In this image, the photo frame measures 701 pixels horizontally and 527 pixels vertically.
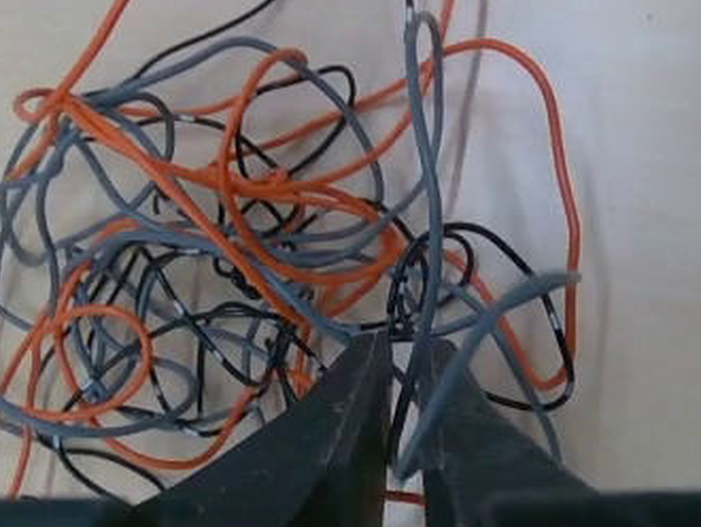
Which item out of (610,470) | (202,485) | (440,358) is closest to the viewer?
(202,485)

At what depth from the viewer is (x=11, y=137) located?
221 mm

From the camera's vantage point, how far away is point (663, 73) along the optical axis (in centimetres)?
16.9

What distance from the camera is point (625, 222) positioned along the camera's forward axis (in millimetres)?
169

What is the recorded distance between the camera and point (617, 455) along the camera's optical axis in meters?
0.166

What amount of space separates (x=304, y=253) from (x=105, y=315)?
56 millimetres

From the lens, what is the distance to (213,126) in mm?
201

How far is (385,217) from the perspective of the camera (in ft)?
0.568

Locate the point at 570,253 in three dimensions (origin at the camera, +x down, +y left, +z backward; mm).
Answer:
(-2, -46, -170)

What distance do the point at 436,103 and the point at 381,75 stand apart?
0.016 m

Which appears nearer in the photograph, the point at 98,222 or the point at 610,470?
the point at 610,470

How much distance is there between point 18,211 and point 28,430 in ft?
0.179

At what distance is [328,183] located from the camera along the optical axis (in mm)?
185

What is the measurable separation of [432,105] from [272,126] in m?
0.038

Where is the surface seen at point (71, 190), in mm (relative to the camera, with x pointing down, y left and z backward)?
(-18, 69, -214)

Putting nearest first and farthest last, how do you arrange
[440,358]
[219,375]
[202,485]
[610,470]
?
[202,485], [440,358], [610,470], [219,375]

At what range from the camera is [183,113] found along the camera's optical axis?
20.4 centimetres

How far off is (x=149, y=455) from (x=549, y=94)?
4.86 inches

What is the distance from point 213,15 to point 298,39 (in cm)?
2.3

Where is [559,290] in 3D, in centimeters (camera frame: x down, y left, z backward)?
(0.6, -4.4, -17.3)

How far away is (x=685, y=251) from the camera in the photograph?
0.165 meters

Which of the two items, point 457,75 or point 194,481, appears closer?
point 194,481

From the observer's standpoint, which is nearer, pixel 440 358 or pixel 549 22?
pixel 440 358
